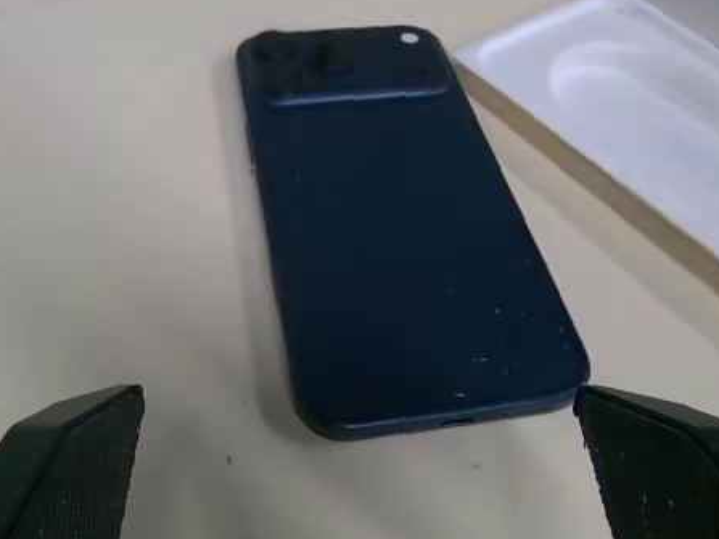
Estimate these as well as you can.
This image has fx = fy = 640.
Q1. Jaw opening for the phone at x=425, y=320?
A1. Around 71 mm across.

